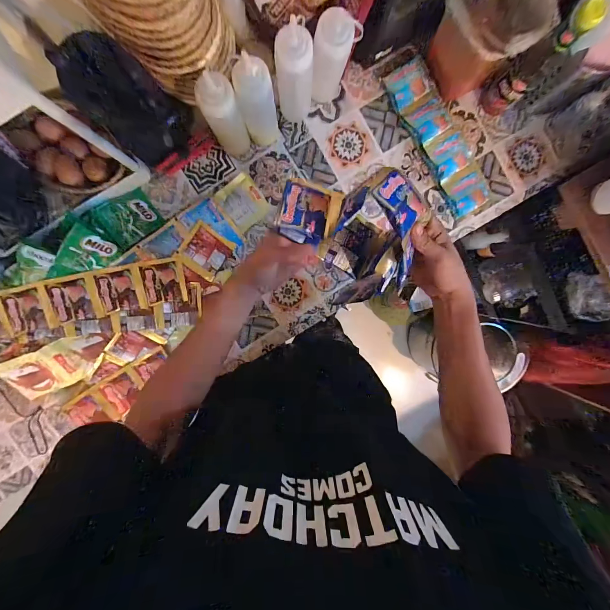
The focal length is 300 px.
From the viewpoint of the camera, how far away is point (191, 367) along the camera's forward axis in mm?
393

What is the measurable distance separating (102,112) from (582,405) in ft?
5.83

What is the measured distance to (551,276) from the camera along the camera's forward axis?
2.408 ft

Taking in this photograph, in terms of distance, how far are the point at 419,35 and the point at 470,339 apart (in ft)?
1.81

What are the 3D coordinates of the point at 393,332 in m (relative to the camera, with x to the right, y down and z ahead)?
(0.459, 0.143, 1.541)

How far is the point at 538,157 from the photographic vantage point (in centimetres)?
59.5

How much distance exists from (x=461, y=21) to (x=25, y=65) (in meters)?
0.63

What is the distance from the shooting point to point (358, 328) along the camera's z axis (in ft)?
5.49

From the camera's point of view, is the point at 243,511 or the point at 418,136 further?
the point at 418,136

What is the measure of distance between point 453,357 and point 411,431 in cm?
91.9

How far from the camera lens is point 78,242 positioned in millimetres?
533

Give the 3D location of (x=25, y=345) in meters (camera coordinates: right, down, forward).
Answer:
(-0.518, 0.075, 0.551)

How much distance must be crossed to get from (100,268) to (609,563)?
1691 mm

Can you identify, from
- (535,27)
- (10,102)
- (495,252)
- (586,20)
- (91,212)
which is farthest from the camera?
(495,252)

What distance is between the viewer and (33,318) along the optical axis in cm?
53.9

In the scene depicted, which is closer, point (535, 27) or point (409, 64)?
point (535, 27)

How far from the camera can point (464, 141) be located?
0.59 m

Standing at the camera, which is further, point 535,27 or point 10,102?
point 535,27

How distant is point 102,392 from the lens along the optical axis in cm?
59.9

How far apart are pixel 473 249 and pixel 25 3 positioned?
3.537 ft

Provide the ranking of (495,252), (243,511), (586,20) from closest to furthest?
(243,511)
(586,20)
(495,252)

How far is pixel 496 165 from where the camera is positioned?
0.60 m

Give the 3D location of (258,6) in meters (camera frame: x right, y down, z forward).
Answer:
(-0.069, -0.448, 0.447)
